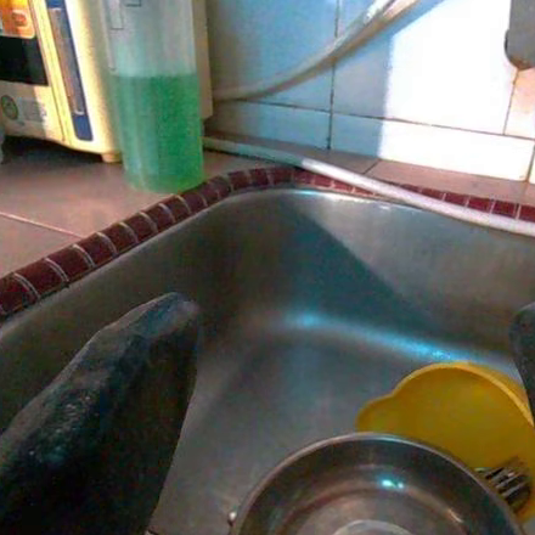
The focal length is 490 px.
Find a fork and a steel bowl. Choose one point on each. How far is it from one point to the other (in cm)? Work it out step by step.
Fork: pixel (508, 479), depth ≈ 31.1 cm
Steel bowl: pixel (375, 511), depth ≈ 32.1 cm
Offset in the image plane ≈ 8.8 cm
Depth offset = 32.1 - 31.1 = 1.0 cm
Straight-line distance = √(offset in the image plane² + depth offset²) = √(8.8² + 1.0²) = 8.9 cm
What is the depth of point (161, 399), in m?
0.075
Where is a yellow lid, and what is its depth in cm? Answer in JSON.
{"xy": [460, 414], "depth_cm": 32.9}
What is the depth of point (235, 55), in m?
0.496
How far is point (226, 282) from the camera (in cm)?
42.2
